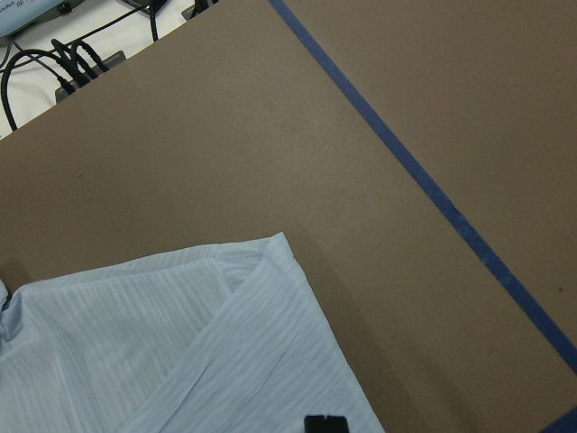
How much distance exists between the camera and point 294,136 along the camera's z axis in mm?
317

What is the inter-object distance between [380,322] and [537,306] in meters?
0.094

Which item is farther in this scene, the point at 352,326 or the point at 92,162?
the point at 92,162

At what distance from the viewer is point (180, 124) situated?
1.113 ft

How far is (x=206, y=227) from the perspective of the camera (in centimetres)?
30.5

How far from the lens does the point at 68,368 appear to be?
11.22 inches

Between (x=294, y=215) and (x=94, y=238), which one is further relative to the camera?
(x=94, y=238)

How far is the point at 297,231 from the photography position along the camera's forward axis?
0.292 metres

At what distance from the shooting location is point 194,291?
0.945ft

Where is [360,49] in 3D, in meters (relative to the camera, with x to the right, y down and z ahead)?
(0.056, -0.133, 0.333)

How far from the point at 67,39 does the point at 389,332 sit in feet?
1.732

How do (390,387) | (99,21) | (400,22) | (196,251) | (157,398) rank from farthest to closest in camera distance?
(99,21)
(400,22)
(196,251)
(157,398)
(390,387)

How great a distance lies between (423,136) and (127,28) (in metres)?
0.402

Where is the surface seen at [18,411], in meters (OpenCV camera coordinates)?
(-0.184, 0.134, 0.281)

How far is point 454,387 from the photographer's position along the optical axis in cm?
24.3

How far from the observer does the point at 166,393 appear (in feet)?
0.881

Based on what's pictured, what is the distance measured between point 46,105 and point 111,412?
394mm

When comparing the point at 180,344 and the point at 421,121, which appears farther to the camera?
the point at 421,121

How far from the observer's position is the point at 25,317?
0.297 metres

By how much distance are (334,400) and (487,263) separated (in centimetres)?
12.7

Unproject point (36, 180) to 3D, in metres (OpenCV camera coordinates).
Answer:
(-0.209, -0.028, 0.344)

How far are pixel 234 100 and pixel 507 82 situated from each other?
205 millimetres

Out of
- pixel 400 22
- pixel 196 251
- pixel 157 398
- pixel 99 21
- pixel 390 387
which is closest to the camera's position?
pixel 390 387
